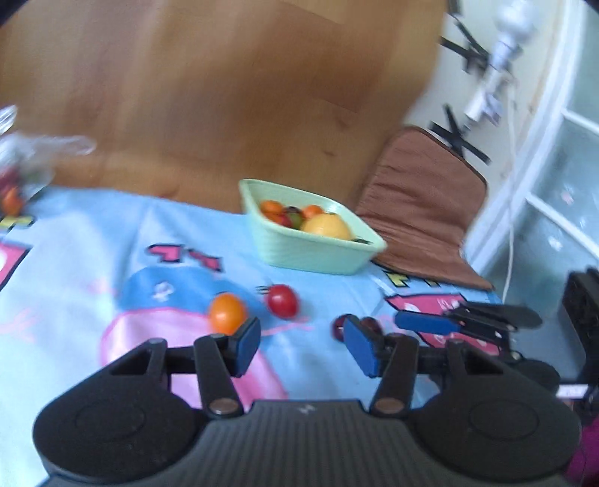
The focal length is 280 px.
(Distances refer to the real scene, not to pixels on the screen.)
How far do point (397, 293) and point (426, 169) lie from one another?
277 mm

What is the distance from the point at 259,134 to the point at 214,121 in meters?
0.07

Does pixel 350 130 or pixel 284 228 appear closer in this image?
pixel 284 228

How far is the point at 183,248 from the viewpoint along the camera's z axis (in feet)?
0.87

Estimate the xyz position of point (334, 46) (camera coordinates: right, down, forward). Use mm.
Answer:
(39, -296, 308)

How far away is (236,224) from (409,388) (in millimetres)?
326

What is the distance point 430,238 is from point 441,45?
1.380 feet

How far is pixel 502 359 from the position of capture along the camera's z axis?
15.0 centimetres

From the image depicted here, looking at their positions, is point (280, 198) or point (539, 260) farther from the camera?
point (539, 260)

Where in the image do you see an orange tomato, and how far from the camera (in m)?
(227, 313), 0.188 m

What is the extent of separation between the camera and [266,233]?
0.28 m

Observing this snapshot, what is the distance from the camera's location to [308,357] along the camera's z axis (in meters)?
0.21

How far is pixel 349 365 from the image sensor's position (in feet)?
0.72

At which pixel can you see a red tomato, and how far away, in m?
[283,301], 0.229 m

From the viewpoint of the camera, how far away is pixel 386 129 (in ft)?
1.41

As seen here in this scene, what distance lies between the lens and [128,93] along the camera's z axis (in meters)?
0.27

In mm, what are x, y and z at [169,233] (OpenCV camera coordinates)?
(-149, -25, 276)

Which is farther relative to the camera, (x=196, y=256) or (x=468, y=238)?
(x=468, y=238)

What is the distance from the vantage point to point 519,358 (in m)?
0.15
